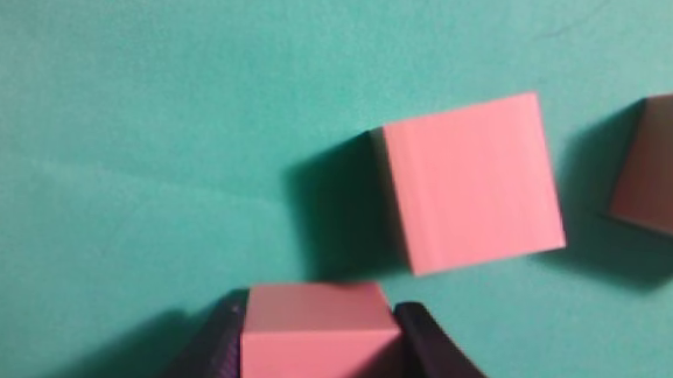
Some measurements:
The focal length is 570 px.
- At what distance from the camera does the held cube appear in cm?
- 10.2 centimeters
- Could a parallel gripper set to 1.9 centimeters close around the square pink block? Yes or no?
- no
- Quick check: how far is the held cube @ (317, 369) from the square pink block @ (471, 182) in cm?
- 4.5 centimeters
